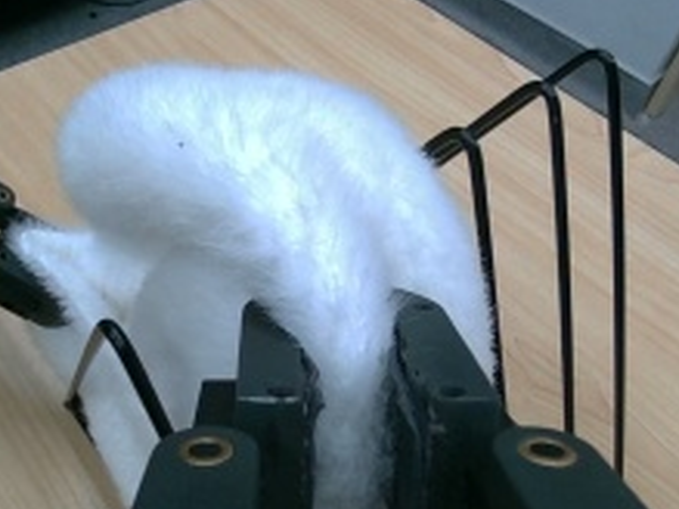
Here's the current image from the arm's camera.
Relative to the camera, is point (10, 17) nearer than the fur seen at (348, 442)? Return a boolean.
False
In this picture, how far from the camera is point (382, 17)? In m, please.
It's 0.524 m away.
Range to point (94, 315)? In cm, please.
About 23.8 cm.
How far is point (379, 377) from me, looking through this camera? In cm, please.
9.2 cm or so.
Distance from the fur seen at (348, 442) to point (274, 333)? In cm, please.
The distance is about 1.8 cm.
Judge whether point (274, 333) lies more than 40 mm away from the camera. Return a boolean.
True
